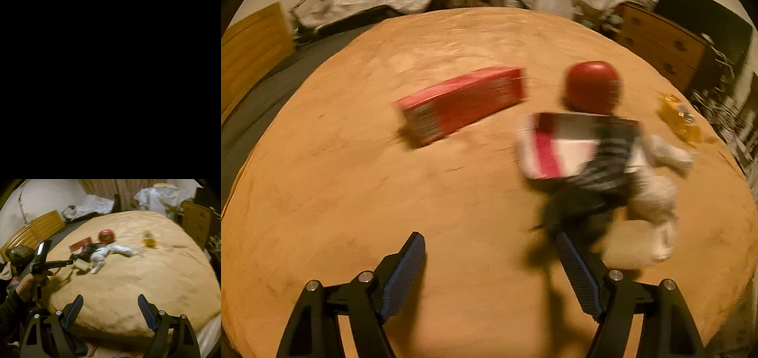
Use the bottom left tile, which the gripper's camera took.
Comparing how far the tan block at <81, 264> and point <110, 285> are from the camera, the farther is the tan block at <81, 264>.
Of point <169, 257> and point <63, 234>, nearest the camera position is point <169, 257>.
Measured from the camera, point <93, 302> is 0.211 m away.
From point <116, 246> to the tan block at <81, 264> it is 0.142 m.
The distance of point <93, 302> from point <63, 234> is about 1.100 m.
The camera is separated from point <92, 295> by 0.224 m.
Point <110, 285> and point <92, 295> are 0.059 m apart.
